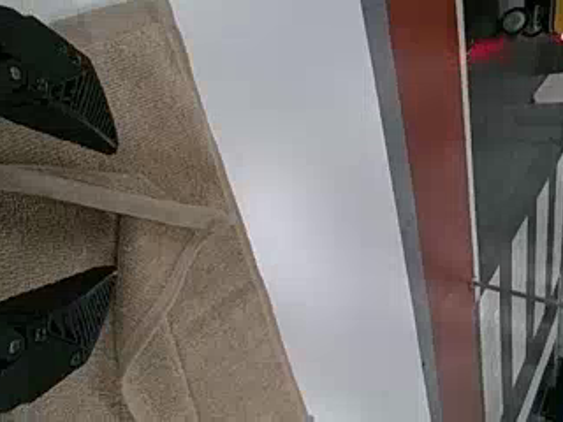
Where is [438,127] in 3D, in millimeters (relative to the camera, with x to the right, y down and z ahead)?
(978, -524, 2452)

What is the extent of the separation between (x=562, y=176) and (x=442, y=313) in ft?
12.518

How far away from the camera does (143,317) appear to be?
22.1 centimetres

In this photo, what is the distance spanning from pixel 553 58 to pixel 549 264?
2817 millimetres

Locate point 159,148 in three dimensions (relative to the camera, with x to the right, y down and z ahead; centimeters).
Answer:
(-7.3, -3.7, 22.1)

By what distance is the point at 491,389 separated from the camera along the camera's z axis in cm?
424.4

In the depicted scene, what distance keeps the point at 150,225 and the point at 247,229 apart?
0.087 m

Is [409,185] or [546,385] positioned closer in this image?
[409,185]

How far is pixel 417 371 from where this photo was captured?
57.5cm

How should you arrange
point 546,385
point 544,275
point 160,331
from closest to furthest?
point 160,331 → point 544,275 → point 546,385

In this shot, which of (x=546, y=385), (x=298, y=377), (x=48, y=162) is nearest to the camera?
(x=48, y=162)

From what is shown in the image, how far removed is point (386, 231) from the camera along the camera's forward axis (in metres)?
0.446

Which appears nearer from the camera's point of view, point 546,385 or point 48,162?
point 48,162

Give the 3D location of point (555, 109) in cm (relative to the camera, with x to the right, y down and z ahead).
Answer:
(320.6, -119.3, 469.0)

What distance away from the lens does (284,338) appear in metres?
0.341

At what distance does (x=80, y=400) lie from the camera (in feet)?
0.681

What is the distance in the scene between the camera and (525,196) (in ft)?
13.819

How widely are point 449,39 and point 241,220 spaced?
2623 mm

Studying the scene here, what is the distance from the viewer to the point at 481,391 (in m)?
3.976

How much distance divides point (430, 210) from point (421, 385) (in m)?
2.081

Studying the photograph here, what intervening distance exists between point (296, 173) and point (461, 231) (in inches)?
118.24

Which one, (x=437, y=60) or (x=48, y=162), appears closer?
(x=48, y=162)

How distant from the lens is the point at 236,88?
267mm
